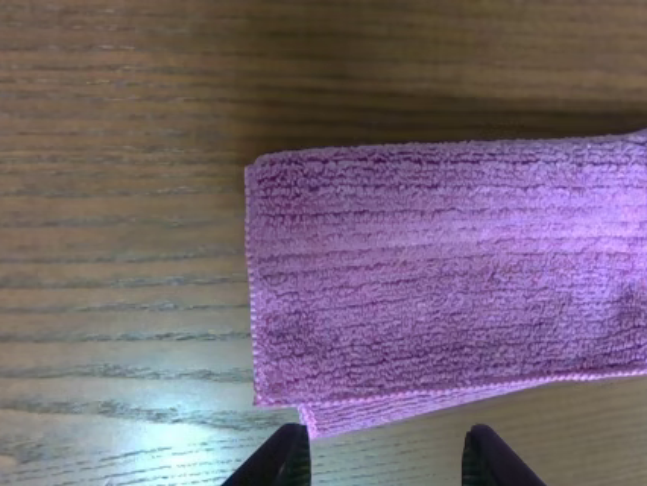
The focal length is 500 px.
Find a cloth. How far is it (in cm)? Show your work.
Pixel: (477, 271)
Endpoints: (546, 140), (578, 379)
Span in pixels = sqrt((578 - 546)^2 + (379 - 140)^2) = 241 px
Real span: about 9.6 cm
Depth = focal length * real span / span in pixels = 500 * 9.6 / 241 = 19.9 cm
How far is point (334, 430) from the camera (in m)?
0.196
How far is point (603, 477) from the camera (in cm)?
23.4
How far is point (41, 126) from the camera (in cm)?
16.4
